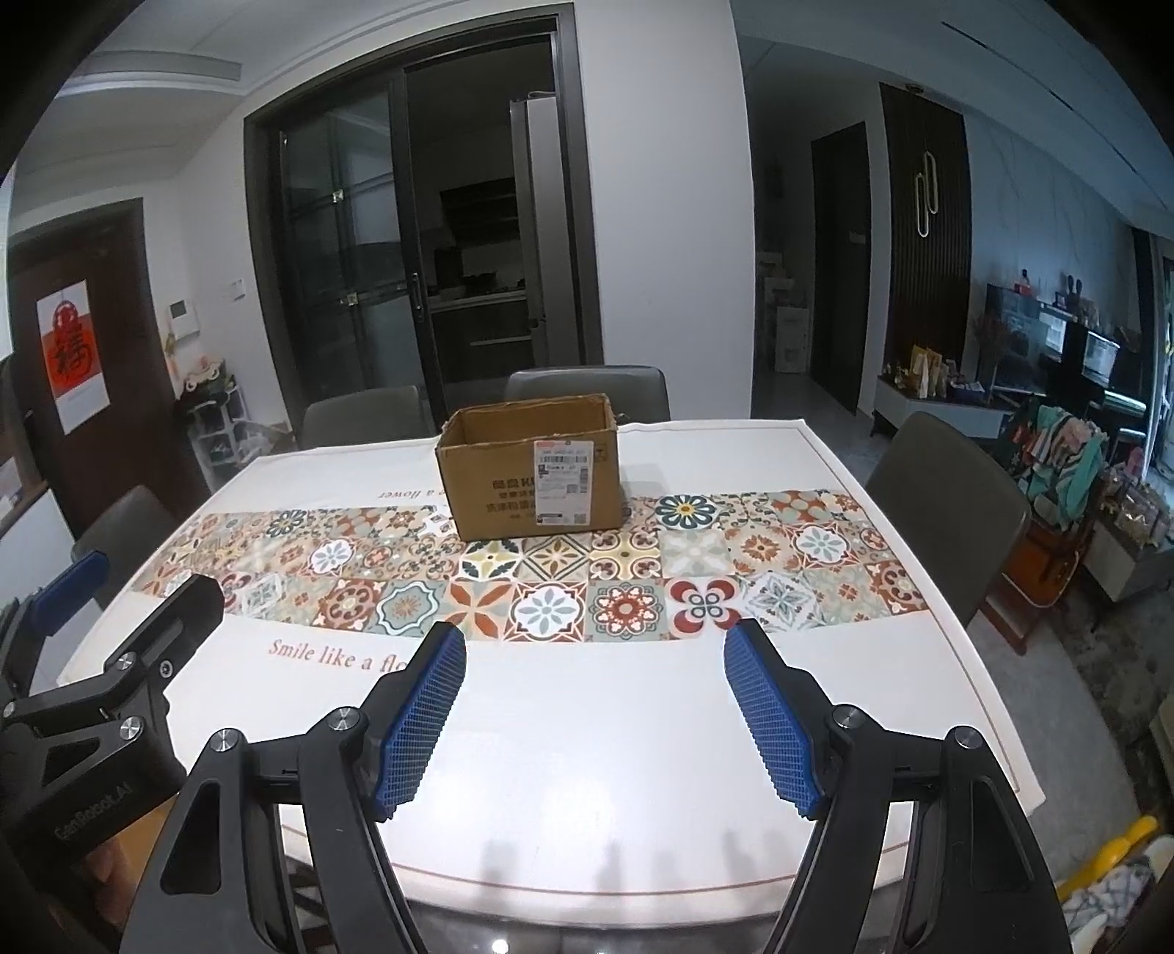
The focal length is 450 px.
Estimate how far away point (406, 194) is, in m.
1.383
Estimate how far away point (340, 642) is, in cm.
47.0
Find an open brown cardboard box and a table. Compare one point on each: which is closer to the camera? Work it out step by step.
Open brown cardboard box: at (534, 470), depth ≈ 56.8 cm
Table: at (588, 734), depth ≈ 36.7 cm
Comparison: 36.7 < 56.8
Closer: table
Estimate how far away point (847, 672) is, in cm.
38.5
